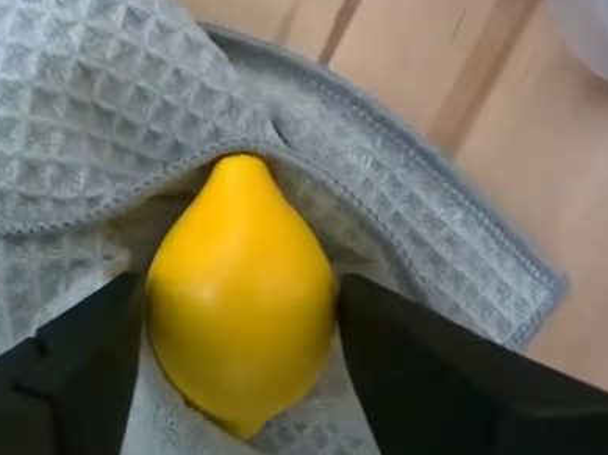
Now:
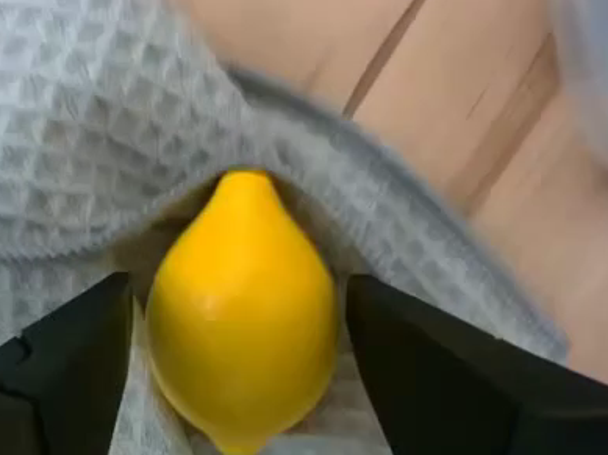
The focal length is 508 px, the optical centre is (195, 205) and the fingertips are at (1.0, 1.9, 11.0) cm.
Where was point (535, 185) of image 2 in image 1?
[524, 100]
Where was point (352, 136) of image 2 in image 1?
[342, 92]
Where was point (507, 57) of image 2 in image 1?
out of view
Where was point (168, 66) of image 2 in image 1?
[149, 28]
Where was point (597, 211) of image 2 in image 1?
[588, 120]
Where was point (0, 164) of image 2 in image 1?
out of view
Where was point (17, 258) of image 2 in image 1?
[12, 232]
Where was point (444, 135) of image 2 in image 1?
[429, 62]
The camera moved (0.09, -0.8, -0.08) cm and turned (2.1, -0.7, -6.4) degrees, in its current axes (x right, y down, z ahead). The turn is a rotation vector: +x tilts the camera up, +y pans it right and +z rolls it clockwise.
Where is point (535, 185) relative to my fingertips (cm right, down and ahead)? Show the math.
Match in image 1: (524, 100)
Lens distortion: small
Corrected for the turn = (524, 100) rotated by (-2.1, 0.7, 6.4) degrees = (540, 156)
Disparity in y = 156 - 185 = -29 px
Pixels from centre = 156 - 205 = -49 px
Depth = (focal length * move down - pixels from centre * move ahead) / disparity = (508 * (-0.8) - (-49) * (-0.08)) / (-29) = (-406.4 - 3.92) / (-29) = -410.32 / (-29) = 14.1 cm
Right of the camera ~ 9.6 cm
Down from the camera ~ -0.6 cm
Offset = (right, down, depth) - fingertips = (9.6, -0.6, 14.1) - (1.0, 1.9, 11.0) = (8.6, -2.5, 3.1) cm
If I closed now, would that point be between the fingertips? no
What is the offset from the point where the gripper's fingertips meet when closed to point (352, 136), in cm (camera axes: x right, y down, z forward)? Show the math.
Match in image 1: (342, 92)
Lens distortion: small
Corrected for the turn = (342, 92) rotated by (-2.1, 0.7, 6.4) degrees = (358, 128)
Disparity in y = 128 - 136 = -8 px, too small to triangulate
Estimated depth ~ 12.6 cm
Right of the camera = (x - centre x) * depth / focal length = (352 - 195) * 12.6 / 508 = 3.9 cm
Down from the camera = (y - centre y) * depth / focal length = (136 - 205) * 12.6 / 508 = -1.7 cm
Offset = (right, down, depth) - fingertips = (3.9, -1.7, 12.6) - (1.0, 1.9, 11.0) = (2.9, -3.6, 1.6) cm
If I closed now, would that point be between the fingertips? no
